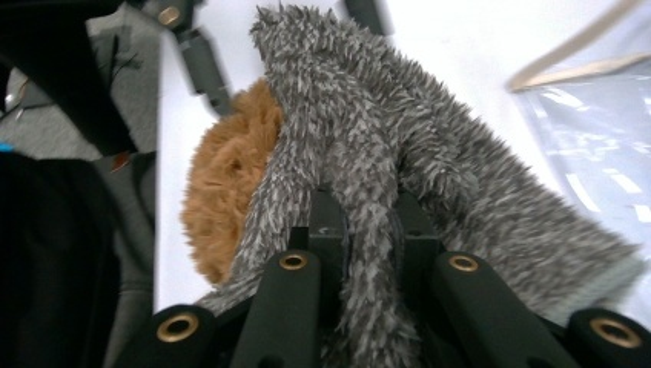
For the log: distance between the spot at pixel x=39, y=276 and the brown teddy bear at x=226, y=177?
23.0 cm.

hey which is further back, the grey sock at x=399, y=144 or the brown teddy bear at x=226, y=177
The brown teddy bear.

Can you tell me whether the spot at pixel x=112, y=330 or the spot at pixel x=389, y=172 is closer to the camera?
The spot at pixel x=389, y=172.

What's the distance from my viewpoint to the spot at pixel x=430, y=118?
11.4 cm.

